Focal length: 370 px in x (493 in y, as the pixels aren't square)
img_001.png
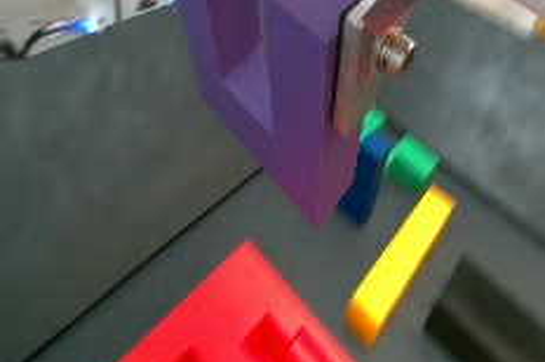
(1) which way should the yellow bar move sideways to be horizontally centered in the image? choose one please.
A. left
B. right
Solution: A
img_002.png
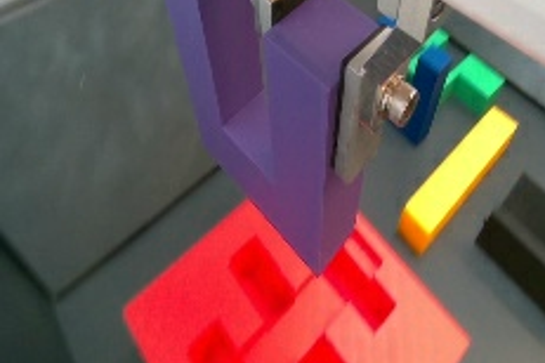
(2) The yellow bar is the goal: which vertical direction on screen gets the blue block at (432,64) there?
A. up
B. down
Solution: B
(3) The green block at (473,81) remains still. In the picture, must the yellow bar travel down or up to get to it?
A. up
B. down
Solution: A
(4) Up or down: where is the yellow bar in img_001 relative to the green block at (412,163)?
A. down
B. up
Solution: A
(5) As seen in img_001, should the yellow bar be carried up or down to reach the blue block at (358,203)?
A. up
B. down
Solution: A
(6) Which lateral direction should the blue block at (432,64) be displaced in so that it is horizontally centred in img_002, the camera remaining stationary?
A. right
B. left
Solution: B
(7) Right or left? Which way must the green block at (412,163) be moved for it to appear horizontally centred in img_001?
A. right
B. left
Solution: B
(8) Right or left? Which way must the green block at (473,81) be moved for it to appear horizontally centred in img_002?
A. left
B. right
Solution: A
